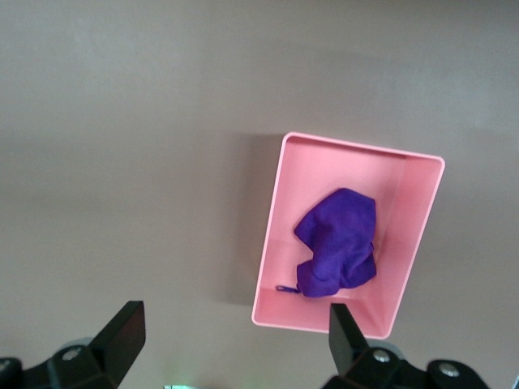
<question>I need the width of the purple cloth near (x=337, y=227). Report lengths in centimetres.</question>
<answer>About 11.7 cm.</answer>
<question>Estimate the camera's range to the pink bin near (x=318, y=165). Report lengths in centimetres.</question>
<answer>About 55.1 cm.</answer>
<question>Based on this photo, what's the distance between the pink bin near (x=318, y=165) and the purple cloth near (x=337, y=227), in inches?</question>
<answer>About 4.4 in.</answer>
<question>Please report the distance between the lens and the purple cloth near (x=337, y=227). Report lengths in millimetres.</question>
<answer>About 546 mm.</answer>
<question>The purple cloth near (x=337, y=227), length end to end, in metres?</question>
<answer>About 0.189 m.</answer>
